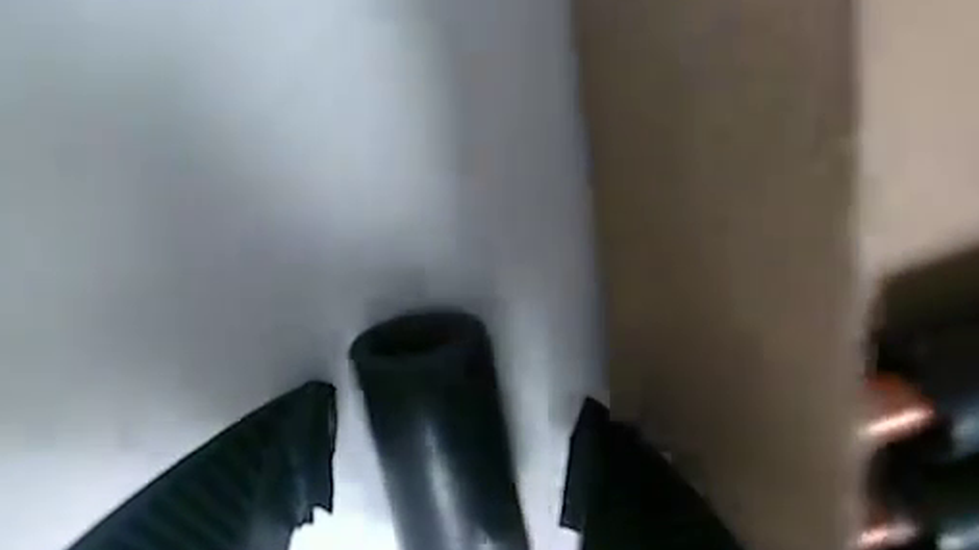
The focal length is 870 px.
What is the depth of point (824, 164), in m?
0.081
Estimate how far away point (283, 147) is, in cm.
11.5
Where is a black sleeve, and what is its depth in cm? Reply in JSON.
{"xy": [437, 450], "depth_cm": 12.2}
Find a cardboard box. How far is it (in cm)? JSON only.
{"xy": [710, 124], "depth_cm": 9.5}
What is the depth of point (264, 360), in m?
0.127
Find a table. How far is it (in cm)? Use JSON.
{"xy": [35, 124], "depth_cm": 11.0}
